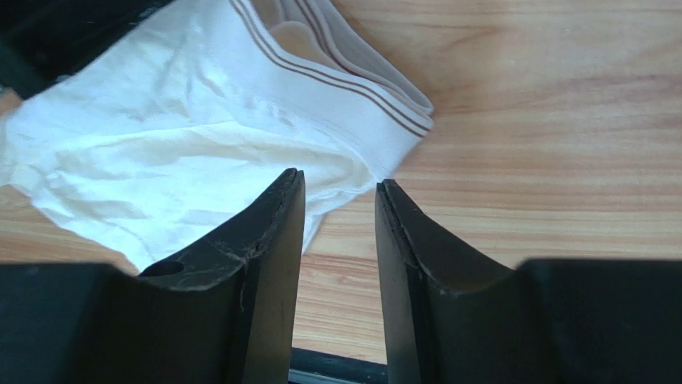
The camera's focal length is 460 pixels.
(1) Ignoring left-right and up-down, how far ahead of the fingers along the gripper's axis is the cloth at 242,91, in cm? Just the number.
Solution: 6.2
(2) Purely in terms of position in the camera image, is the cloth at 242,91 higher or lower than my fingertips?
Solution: higher
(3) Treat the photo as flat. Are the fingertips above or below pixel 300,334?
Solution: above
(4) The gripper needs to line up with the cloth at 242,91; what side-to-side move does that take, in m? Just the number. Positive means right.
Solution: -0.043
